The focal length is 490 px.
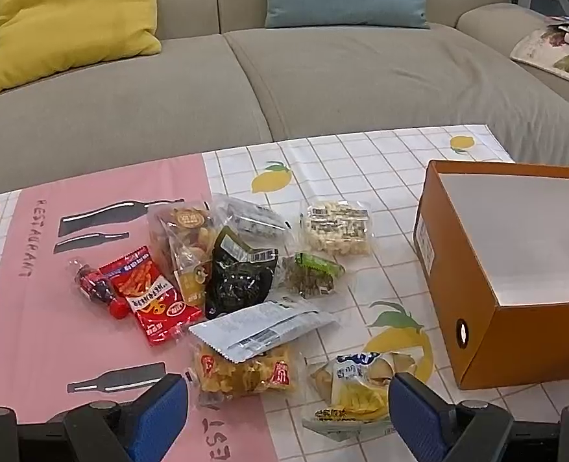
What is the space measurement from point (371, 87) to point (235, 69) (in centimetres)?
30.6

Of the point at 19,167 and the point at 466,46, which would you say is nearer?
the point at 19,167

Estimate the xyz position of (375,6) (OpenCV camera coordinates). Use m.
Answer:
(0.244, -0.616, 1.203)

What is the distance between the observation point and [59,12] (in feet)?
3.296

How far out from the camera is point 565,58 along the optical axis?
105.8 centimetres

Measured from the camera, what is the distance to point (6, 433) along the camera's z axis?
0.249 feet

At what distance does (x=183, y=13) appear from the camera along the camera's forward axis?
48.59 inches

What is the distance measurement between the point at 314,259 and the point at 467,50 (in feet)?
2.898

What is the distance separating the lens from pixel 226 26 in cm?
129.2

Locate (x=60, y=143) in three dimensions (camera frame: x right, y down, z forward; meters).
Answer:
(-0.393, -0.160, 0.777)

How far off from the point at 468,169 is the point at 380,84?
476mm

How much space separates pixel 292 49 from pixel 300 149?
440 mm

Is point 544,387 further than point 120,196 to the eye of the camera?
No

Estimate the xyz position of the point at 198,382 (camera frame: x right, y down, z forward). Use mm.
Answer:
(-77, 134, 413)

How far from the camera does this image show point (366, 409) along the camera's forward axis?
1.116 ft

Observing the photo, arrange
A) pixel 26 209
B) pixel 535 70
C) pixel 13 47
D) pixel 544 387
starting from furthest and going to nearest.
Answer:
pixel 535 70
pixel 13 47
pixel 26 209
pixel 544 387

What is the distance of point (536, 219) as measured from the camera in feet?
1.814

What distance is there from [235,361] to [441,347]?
21.0 centimetres

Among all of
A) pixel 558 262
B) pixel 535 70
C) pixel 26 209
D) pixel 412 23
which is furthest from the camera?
pixel 412 23

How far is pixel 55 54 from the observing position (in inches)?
38.68

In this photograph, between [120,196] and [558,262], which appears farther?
[120,196]

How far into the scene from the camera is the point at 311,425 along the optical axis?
347 millimetres

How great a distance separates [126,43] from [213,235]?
2.427ft
